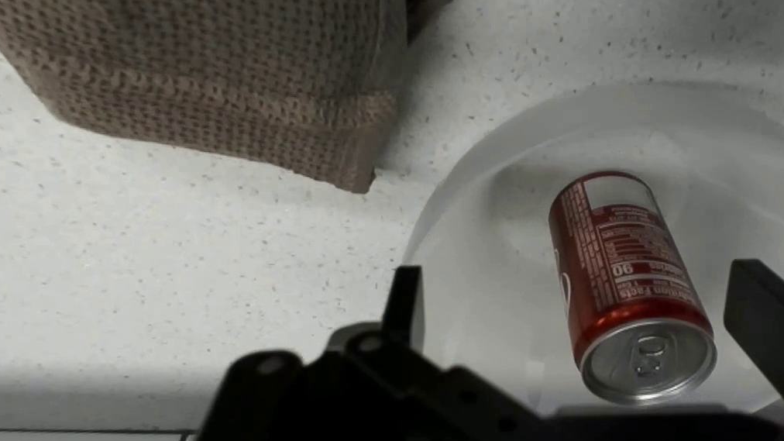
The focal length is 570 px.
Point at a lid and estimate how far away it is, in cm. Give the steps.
Pixel: (648, 360)
Edge pixels: (583, 375), (715, 347)
Span in the image = √((715 − 583)² + (375 − 347)²) = 135 px
Real span ≈ 5.4 cm
Distance = focal length × real span ÷ span in the image = 570 × 5.4 ÷ 135 = 22.8 cm
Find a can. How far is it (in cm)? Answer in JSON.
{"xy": [637, 319], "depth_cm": 21.6}
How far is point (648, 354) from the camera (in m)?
0.229
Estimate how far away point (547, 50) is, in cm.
25.7
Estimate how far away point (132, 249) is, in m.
0.329
